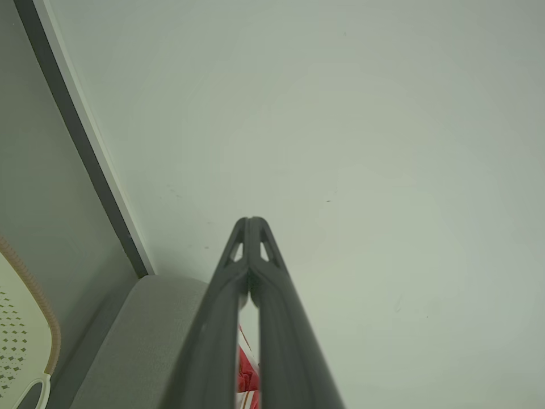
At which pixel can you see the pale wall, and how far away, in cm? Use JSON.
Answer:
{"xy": [394, 142], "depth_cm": 62.8}

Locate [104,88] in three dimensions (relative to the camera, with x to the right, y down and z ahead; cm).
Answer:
(-35.6, -24.8, 56.1)

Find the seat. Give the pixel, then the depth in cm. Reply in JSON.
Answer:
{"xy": [139, 340], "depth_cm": 57.2}

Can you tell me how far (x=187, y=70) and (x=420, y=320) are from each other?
91.8cm

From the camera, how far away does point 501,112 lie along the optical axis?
0.590 metres

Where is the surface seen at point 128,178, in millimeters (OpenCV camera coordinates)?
(-360, -66, 666)

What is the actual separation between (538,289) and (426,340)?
1.094 ft

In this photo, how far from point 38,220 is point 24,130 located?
18.6 centimetres

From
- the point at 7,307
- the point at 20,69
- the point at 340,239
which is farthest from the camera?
the point at 340,239

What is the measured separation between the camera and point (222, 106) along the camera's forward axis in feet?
1.924

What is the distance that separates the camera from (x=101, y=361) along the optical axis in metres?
0.531

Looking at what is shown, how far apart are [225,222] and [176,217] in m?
0.132

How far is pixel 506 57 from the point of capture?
54.1 cm

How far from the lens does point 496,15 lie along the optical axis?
507mm

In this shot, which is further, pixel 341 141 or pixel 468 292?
pixel 468 292

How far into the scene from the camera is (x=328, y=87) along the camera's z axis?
57.3 cm

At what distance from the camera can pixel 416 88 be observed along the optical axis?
0.574m

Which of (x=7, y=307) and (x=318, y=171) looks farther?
(x=318, y=171)

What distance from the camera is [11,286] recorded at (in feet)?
1.099
